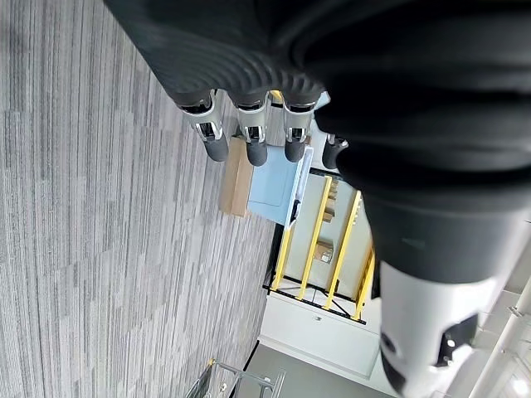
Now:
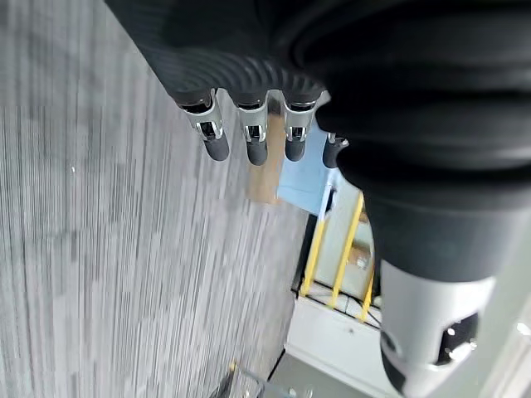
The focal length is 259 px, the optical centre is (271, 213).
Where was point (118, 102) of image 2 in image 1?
[110, 153]
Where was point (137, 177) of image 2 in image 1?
[125, 209]
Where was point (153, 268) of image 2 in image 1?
[140, 283]
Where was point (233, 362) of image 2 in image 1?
[211, 358]
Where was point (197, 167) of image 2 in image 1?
[176, 192]
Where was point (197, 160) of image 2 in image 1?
[176, 186]
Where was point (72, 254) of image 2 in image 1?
[74, 281]
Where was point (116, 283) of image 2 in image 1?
[109, 300]
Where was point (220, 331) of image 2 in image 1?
[198, 331]
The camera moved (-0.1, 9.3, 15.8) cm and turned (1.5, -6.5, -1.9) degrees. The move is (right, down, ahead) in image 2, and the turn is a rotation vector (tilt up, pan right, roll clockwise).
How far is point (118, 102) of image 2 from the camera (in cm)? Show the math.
Same point in image 1: (110, 153)
Lens distortion: small
Corrected for the turn = (110, 153) rotated by (-1.5, 6.5, 1.9) degrees = (151, 159)
Parallax in y = 159 - 102 = 57 px
Pixels from centre = 159 - 213 = -54 px
Depth = (focal length * move down - pixels from centre * move ahead) / parallax = (259 * 9.3 - (-54) * 15.8) / 57 = (2408.7 - (-853.2)) / 57 = 3261.9 / 57 = 57.2 cm
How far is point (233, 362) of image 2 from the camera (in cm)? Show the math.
Same point in image 1: (211, 358)
Lens distortion: small
Corrected for the turn = (211, 358) rotated by (-1.5, 6.5, 1.9) degrees = (236, 362)
Parallax in x = 236 - 233 = 3 px, too small to triangulate
Depth by eye: about 179.3 cm
